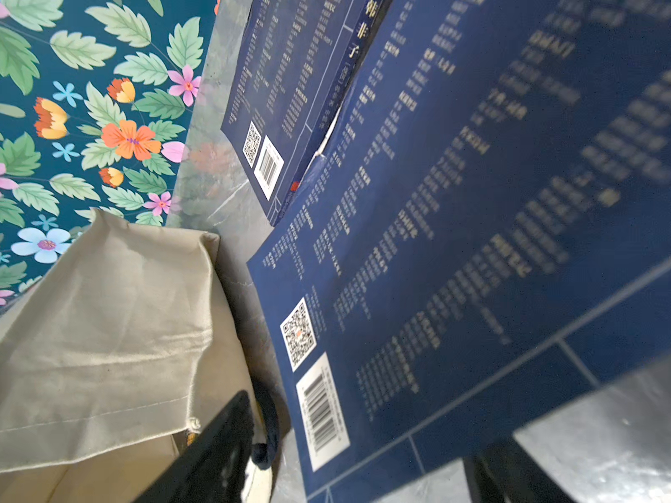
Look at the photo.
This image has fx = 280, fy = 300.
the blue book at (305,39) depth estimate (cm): 16
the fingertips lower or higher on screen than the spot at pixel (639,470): higher
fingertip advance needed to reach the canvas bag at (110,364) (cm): 10
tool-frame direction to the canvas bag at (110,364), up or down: down
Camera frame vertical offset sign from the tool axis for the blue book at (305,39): up
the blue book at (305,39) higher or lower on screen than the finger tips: higher
